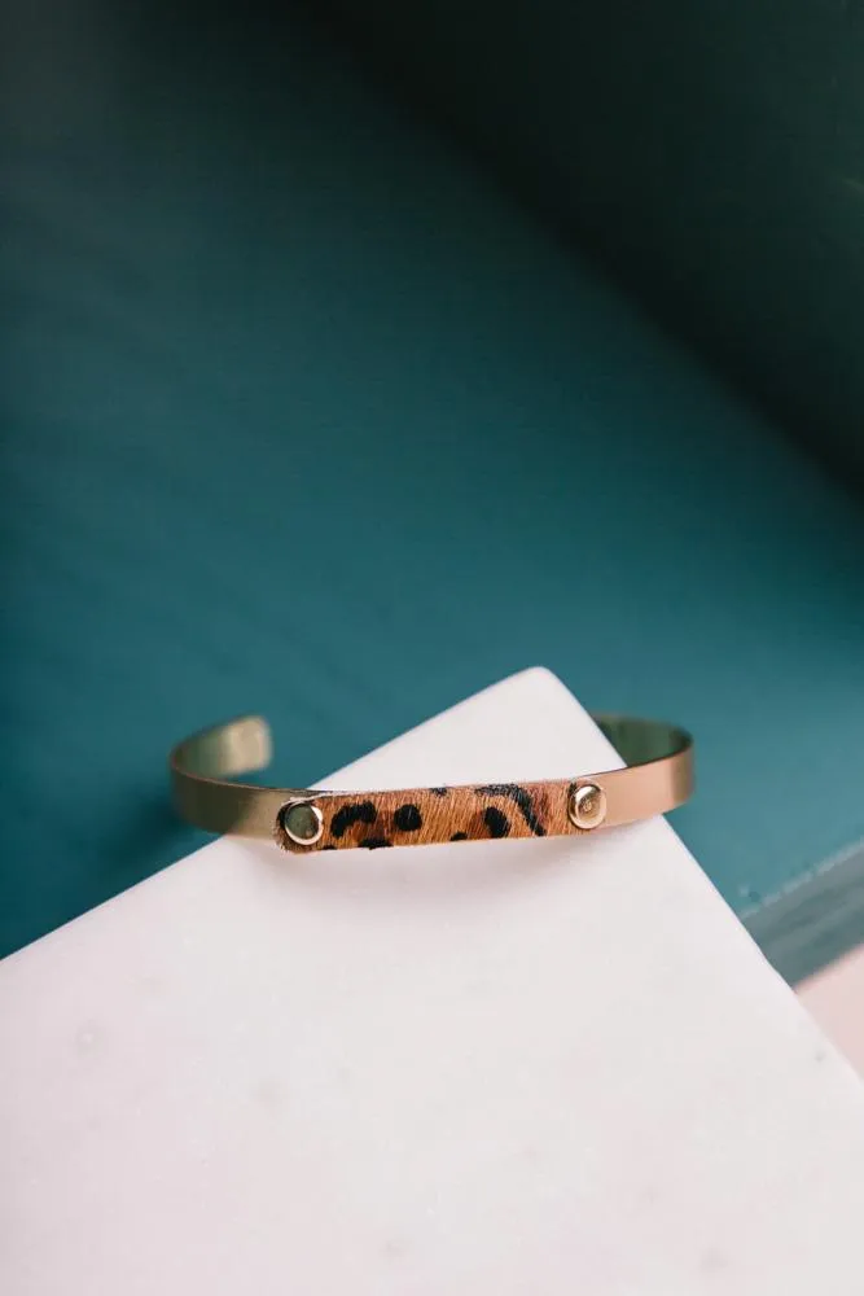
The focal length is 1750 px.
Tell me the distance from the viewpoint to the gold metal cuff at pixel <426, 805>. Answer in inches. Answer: 8.2 in.
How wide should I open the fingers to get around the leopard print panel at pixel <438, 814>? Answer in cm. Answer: 0.6 cm.
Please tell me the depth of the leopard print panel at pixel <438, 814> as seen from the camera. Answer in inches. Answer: 8.2 in.
